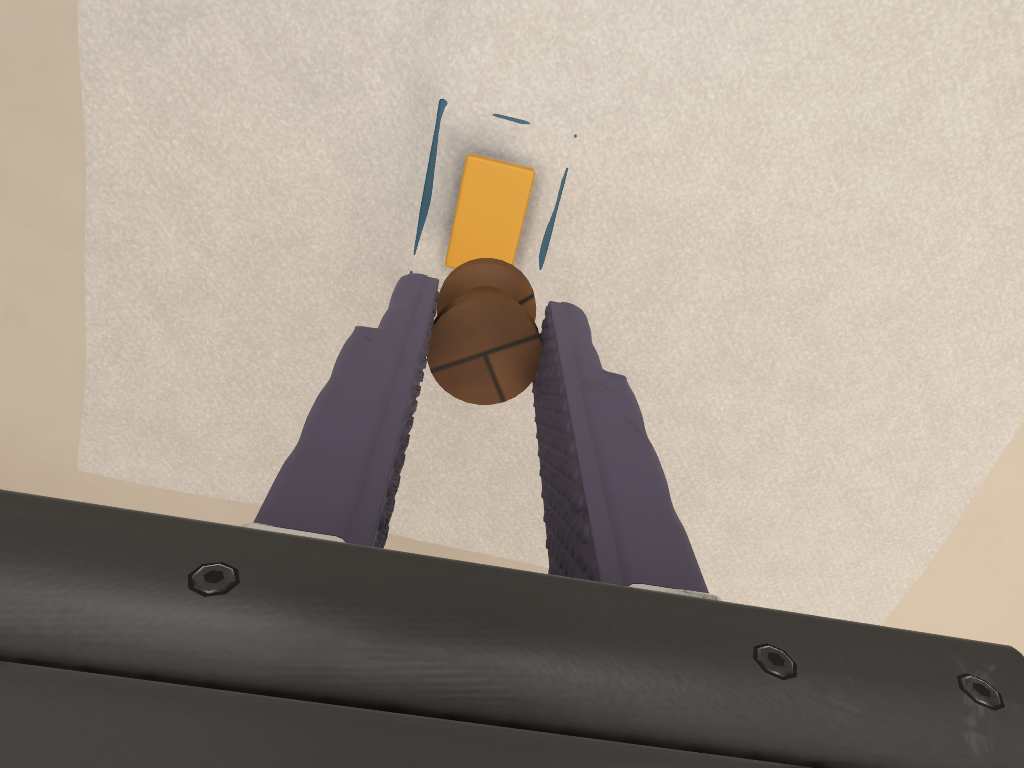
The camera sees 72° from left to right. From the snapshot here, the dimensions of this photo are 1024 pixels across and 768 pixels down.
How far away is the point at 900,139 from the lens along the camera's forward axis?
400 mm

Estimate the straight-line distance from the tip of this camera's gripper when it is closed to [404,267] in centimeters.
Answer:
21.6

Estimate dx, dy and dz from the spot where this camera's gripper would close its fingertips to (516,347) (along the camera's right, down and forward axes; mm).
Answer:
(9, 7, -12)

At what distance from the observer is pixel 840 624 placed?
0.08 metres

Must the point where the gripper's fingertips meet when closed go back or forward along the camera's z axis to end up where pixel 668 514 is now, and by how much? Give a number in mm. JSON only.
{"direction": "back", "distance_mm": 91}

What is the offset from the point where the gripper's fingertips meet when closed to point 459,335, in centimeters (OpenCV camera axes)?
(-0.7, 0.3, -1.4)

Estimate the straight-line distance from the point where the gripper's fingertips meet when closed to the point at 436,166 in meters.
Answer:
0.21

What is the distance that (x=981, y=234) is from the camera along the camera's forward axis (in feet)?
1.39

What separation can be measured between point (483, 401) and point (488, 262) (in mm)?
47

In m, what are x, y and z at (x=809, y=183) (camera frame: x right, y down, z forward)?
(0.172, -0.116, 0.410)

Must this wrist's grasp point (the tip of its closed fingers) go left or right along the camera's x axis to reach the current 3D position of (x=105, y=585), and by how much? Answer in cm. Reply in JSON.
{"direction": "left", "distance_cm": 3.1}

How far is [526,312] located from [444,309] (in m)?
0.02

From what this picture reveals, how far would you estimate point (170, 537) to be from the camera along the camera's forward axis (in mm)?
73

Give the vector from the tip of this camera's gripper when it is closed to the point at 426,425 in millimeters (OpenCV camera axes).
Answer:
(-50, 45, 269)

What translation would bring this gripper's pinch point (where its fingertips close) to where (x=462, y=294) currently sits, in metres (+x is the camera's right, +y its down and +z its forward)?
(-0.008, -0.011, 0.013)

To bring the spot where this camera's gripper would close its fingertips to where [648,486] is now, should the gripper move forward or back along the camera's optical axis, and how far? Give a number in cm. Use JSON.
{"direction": "back", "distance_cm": 8.5}

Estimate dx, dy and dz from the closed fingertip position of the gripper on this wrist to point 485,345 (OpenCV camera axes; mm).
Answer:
(0, 6, -12)

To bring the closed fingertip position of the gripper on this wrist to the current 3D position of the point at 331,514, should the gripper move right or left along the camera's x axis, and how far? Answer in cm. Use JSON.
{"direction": "left", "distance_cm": 1.8}

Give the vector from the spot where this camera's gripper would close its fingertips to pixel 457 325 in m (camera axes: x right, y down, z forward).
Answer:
(-0.007, 0.001, -0.015)
